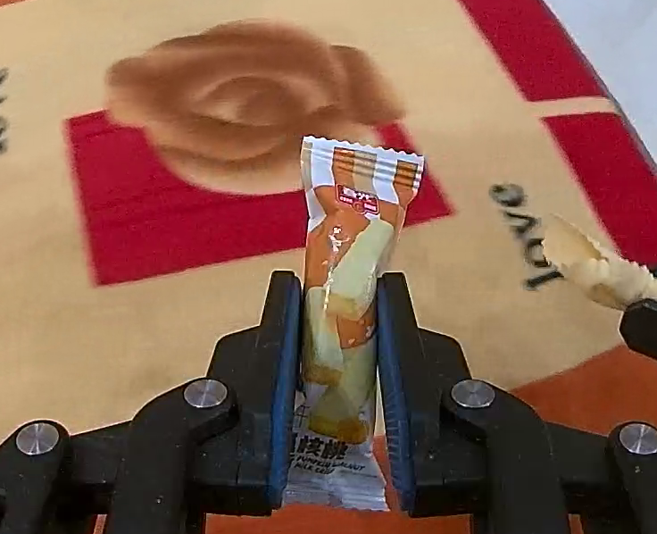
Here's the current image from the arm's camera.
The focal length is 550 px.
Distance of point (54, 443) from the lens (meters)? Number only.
0.072
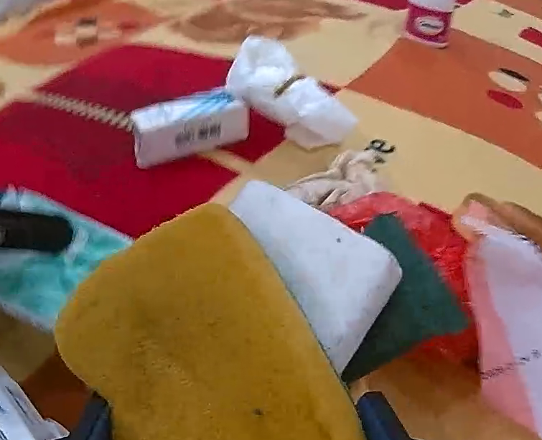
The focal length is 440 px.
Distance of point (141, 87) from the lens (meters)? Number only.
0.354
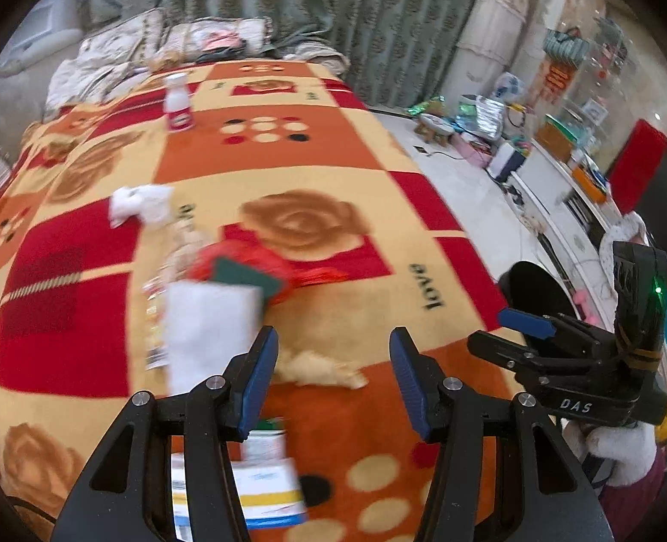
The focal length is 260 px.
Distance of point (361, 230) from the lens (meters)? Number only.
0.291
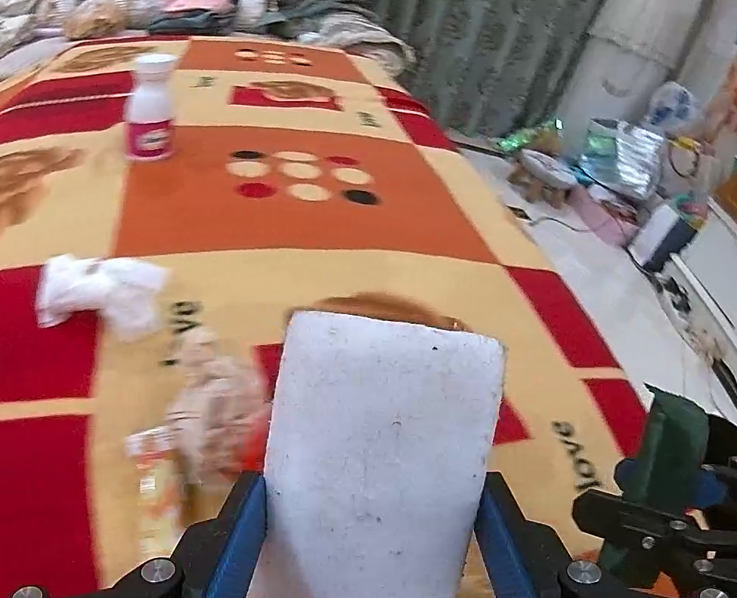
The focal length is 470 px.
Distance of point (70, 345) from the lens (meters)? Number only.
0.243
